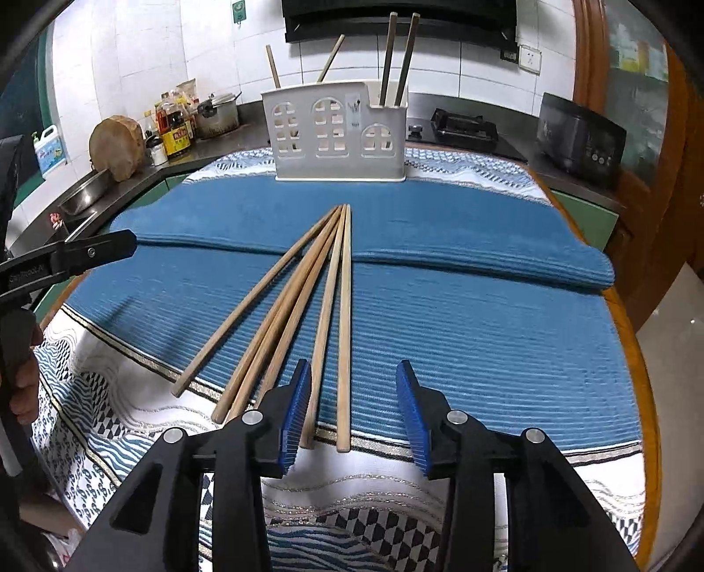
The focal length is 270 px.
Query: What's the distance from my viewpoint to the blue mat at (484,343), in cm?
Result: 17.1 cm from the camera.
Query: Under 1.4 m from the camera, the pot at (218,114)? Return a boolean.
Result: true
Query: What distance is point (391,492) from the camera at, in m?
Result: Depth: 0.112 m.
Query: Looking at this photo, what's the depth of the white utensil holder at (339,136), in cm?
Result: 30.2 cm from the camera.
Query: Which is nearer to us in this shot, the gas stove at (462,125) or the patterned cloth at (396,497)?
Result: The patterned cloth is closer.
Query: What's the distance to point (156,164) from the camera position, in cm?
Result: Depth: 76.5 cm.
